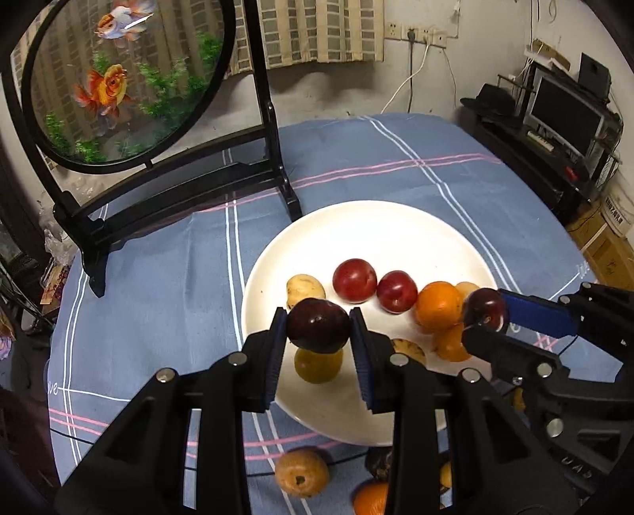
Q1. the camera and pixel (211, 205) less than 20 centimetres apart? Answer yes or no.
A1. No

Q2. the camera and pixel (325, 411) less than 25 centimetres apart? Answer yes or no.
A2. Yes

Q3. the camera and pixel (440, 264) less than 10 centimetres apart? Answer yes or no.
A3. No

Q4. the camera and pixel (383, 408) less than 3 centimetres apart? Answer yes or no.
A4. No

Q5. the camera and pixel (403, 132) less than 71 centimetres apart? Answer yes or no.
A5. Yes

